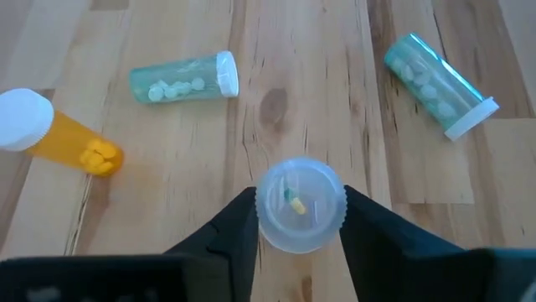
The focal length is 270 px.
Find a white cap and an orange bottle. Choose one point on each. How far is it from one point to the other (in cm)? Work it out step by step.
White cap: at (27, 110), depth ~ 11.1 cm
Orange bottle: at (39, 131), depth ~ 11.0 cm
Difference in the image plane ~ 1.0 cm
Depth difference = 11.1 - 11.0 = 0.1 cm
Total distance = sqrt(difference in the image plane**2 + depth difference**2) = sqrt(1.0**2 + 0.1**2) = 1.0 cm
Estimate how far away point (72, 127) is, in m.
0.130
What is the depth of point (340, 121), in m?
0.164
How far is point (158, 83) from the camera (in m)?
0.164
